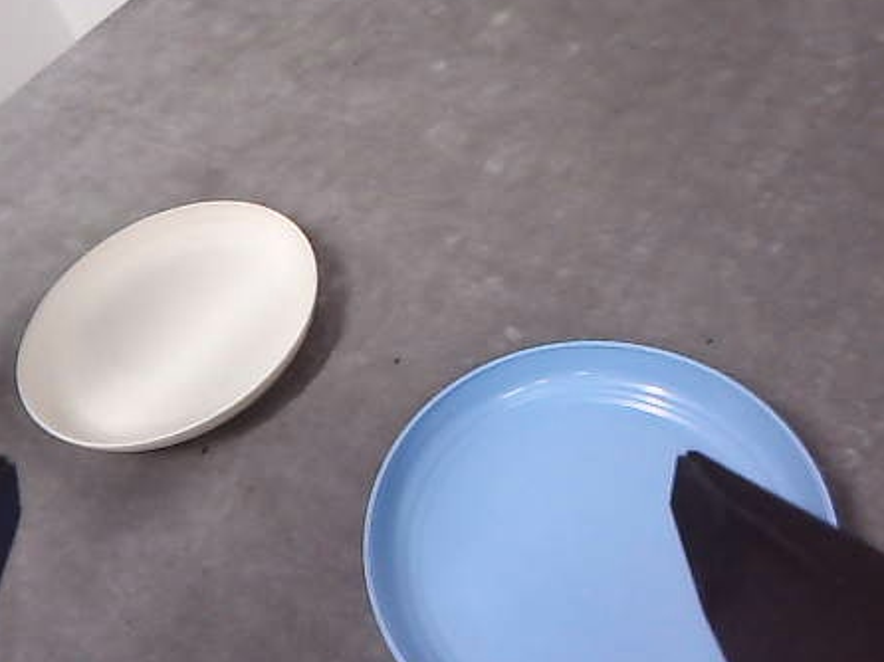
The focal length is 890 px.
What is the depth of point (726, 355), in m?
0.456
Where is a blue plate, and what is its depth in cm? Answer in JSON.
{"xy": [597, 540], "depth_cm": 40.4}
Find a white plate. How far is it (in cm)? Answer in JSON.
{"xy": [173, 320], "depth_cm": 58.9}
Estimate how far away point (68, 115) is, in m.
0.817
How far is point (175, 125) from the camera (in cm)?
75.2
